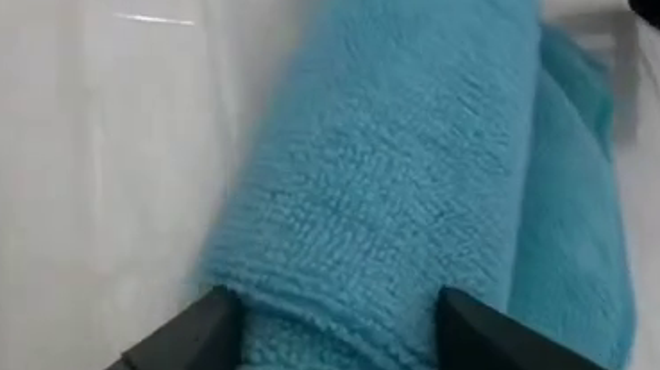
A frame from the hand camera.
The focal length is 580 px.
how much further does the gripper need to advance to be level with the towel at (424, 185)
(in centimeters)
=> Looks like 1.1 cm.
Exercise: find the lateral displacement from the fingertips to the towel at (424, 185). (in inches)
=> My estimate is 0.6 in to the right.
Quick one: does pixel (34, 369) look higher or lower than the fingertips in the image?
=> In the image, pixel (34, 369) appears lower than the fingertips.
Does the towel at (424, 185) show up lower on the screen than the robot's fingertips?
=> No.
